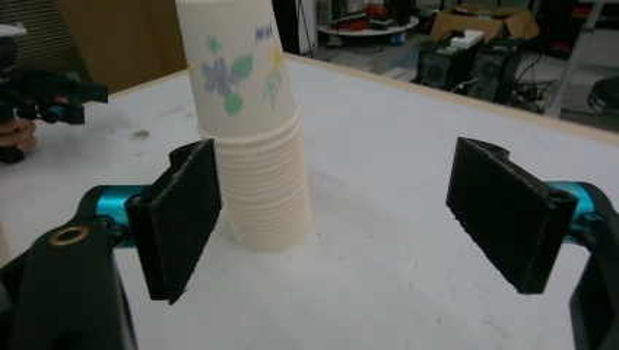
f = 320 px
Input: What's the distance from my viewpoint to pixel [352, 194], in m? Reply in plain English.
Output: The depth of pixel [352, 194] is 0.309 meters.
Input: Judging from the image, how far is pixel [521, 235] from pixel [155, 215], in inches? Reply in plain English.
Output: The vector from pixel [521, 235] to pixel [155, 215] has a length of 3.4 inches.
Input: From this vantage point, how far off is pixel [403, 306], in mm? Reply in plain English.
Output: Measured from the camera, pixel [403, 306] is 217 millimeters away.
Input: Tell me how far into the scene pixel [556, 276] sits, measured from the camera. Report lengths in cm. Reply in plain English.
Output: The distance from the camera to pixel [556, 276] is 22.9 centimeters.
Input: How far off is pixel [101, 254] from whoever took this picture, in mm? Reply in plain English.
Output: The distance from the camera to pixel [101, 254] is 60 millimeters.
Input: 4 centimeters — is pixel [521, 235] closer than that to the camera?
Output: nope
